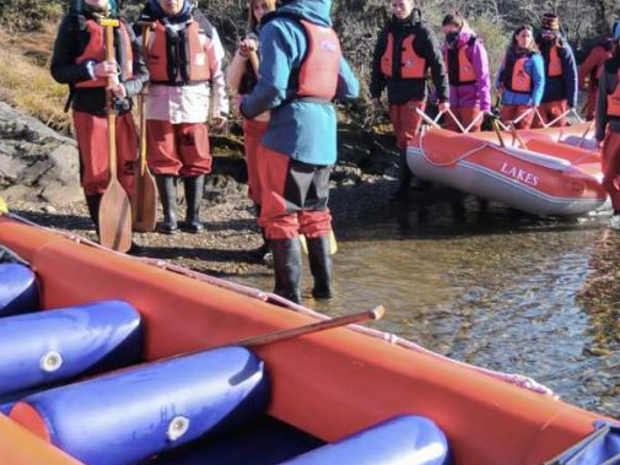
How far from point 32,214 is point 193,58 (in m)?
2.01

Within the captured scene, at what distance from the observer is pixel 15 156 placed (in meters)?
7.44

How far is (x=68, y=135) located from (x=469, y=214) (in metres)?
3.81

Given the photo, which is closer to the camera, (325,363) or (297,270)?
(325,363)

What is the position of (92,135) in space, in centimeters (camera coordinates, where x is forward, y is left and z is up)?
(577, 138, 63)

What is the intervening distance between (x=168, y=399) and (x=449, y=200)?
5871 mm

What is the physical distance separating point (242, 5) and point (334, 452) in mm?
9366

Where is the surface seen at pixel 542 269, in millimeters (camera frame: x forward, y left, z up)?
(5788, -1597, -259)

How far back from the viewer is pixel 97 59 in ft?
18.5

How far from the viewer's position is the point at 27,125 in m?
7.85

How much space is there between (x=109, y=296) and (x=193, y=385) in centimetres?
102

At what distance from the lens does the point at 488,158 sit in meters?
7.45

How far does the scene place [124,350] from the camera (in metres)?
3.47

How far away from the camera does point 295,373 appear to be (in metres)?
2.96

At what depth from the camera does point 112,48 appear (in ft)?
18.3

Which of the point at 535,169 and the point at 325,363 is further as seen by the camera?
the point at 535,169

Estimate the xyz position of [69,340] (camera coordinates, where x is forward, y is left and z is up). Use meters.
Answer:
(3.30, 0.86, -0.39)

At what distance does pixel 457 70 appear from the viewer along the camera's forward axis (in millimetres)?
8142

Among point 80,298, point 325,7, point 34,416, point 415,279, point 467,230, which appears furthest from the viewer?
point 467,230

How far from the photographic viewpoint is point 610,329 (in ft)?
14.8

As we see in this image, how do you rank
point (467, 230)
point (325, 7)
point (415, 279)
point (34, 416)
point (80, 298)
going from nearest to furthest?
point (34, 416) → point (80, 298) → point (325, 7) → point (415, 279) → point (467, 230)

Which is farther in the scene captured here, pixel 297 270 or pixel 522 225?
pixel 522 225

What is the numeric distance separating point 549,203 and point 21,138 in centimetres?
454
